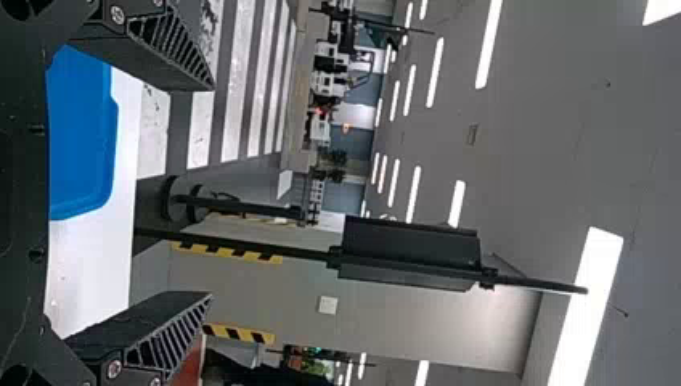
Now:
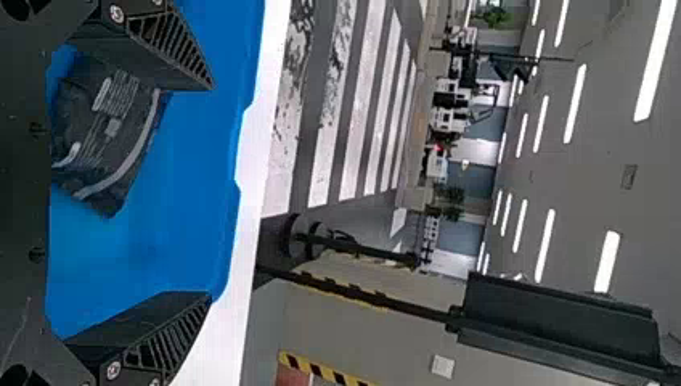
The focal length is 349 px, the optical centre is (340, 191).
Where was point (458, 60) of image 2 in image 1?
[337, 24]
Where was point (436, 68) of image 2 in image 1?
[316, 30]
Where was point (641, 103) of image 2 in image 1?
[480, 74]
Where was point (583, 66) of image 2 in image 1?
[441, 39]
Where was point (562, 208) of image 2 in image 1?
[426, 163]
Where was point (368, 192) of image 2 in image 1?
[252, 154]
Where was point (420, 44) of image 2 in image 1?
[299, 3]
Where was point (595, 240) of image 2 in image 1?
[448, 190]
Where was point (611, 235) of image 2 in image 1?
[459, 184]
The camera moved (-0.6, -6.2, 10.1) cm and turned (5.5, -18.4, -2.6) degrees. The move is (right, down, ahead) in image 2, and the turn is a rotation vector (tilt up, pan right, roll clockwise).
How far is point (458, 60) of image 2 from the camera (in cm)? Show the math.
Match in image 1: (337, 24)
Lens distortion: small
With the camera's turn undone = (337, 24) rotated by (-5.5, 18.4, 2.6) degrees = (458, 59)
Parallax in y = 59 − 60 = -1 px, too small to triangulate
Depth ≈ 878.2 cm
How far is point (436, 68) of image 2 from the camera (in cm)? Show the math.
Match in image 1: (316, 30)
Lens distortion: small
With the camera's turn undone = (316, 30) rotated by (-5.5, 18.4, 2.6) degrees = (435, 66)
Parallax in y = 66 − 68 = -2 px, too small to triangulate
Depth ≈ 645.9 cm
